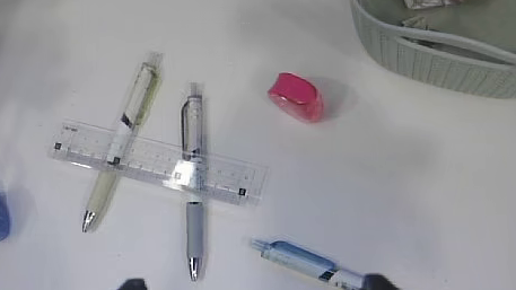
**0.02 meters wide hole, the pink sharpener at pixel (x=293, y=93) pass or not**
No.

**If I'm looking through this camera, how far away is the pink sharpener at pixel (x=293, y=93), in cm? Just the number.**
37.9

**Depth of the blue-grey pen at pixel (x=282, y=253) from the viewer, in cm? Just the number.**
37.9

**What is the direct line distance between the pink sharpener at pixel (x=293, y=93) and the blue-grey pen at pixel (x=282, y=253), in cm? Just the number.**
11.0

